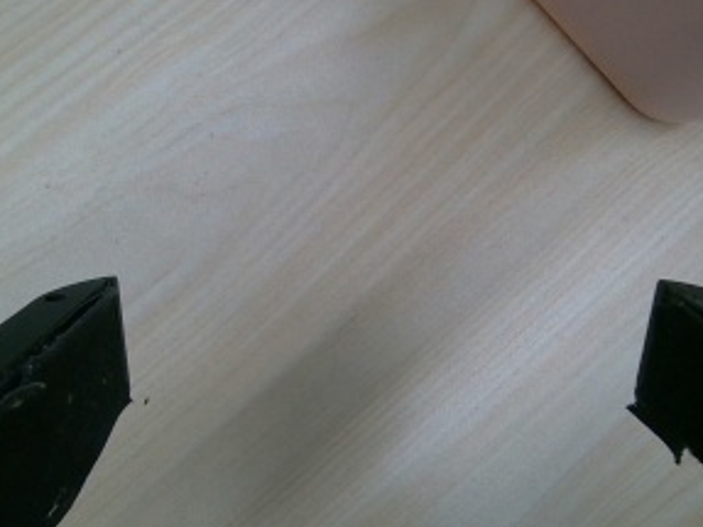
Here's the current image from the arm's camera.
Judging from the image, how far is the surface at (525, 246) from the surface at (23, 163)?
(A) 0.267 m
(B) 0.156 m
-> B
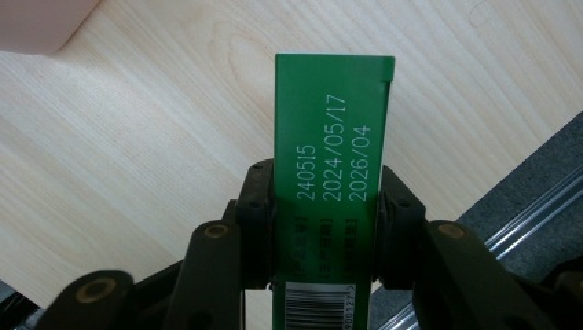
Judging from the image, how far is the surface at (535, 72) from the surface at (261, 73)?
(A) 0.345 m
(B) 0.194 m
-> B
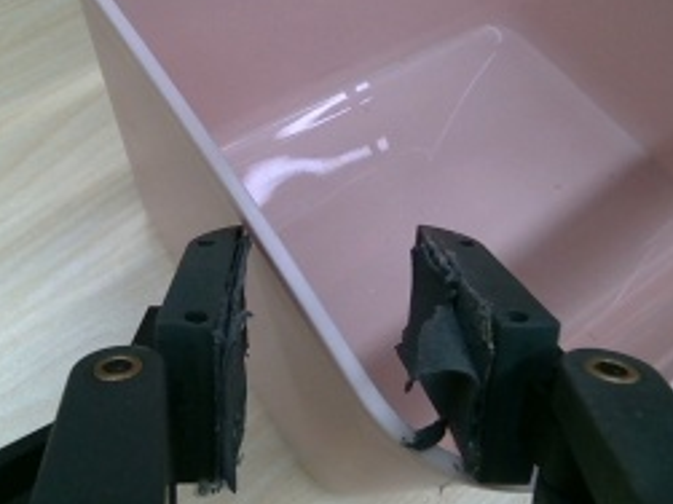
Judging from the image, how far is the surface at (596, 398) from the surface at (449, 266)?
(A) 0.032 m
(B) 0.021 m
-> A
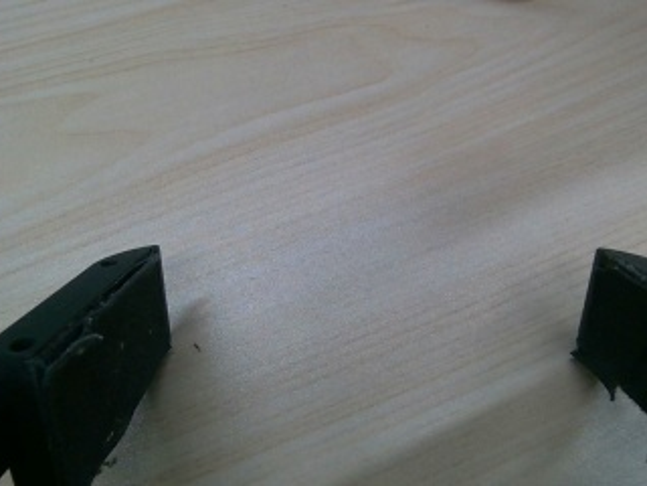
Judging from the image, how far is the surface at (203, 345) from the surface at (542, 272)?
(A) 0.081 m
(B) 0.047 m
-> A
